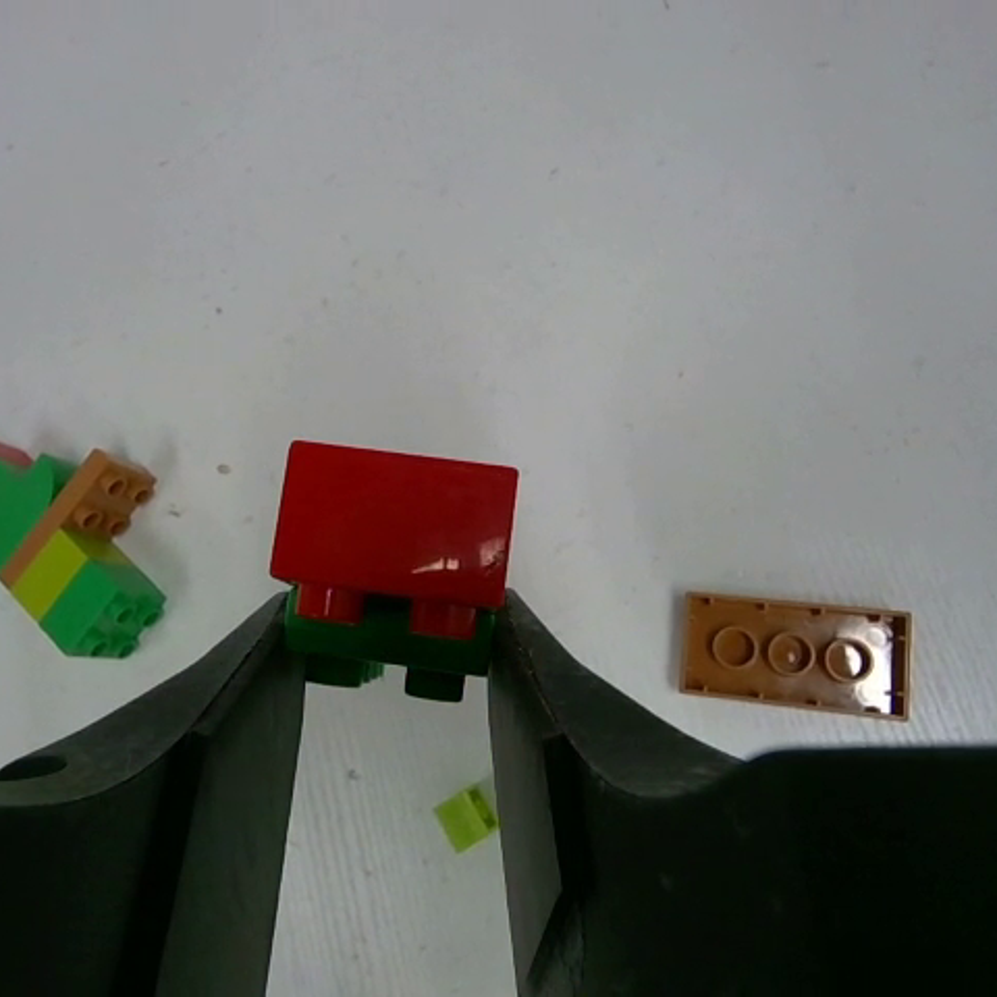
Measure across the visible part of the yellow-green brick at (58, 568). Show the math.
Actual span ≈ 3.8 cm
Edges: (14, 597), (104, 540)
Span in the image = sqrt((104 - 14)^2 + (597 - 540)^2) = 107 px
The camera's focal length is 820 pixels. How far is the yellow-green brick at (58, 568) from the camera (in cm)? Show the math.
Depth = focal length * actual span / span in the image = 820 * 3.8 / 107 = 29.1 cm
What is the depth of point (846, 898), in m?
0.031
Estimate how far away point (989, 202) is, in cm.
26.8
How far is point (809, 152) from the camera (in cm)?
28.9
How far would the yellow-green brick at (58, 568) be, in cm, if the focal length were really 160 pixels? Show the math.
Depth = focal length * actual span / span in the image = 160 * 3.8 / 107 = 5.7 cm
